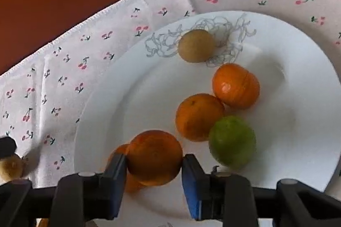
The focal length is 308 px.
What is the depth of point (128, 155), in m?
0.143
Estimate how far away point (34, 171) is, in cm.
27.3
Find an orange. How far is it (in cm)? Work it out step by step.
Position in the image: (155, 157)
Endpoints: (154, 130), (154, 185)
Span in the image = 185 - 130 = 55 px
True span ~ 2.6 cm
Depth = focal length * true span / span in the image = 308 * 2.6 / 55 = 14.6 cm
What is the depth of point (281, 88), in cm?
20.4
